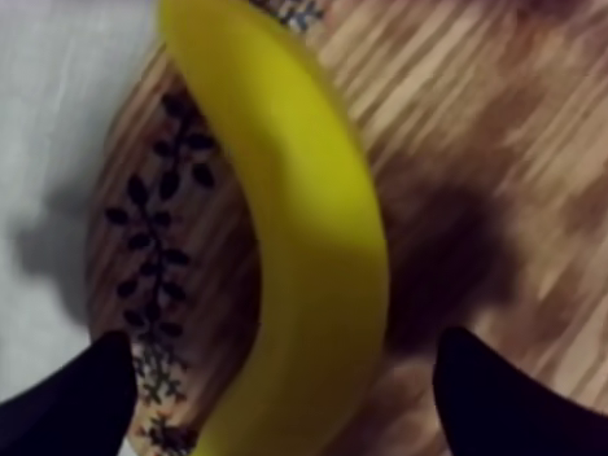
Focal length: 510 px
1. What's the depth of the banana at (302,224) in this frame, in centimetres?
11.0 centimetres
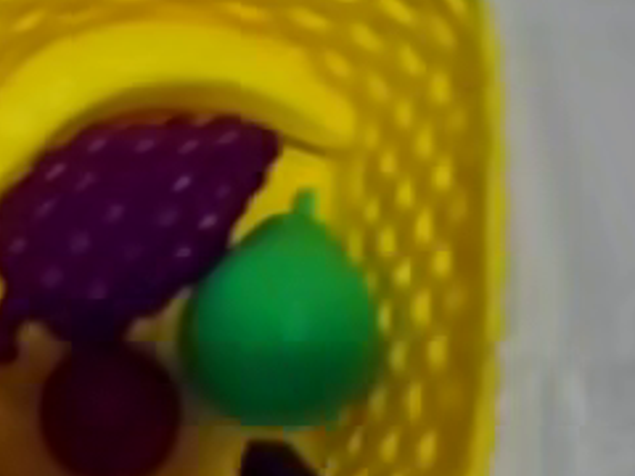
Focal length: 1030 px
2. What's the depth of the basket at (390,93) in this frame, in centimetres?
36.4 centimetres
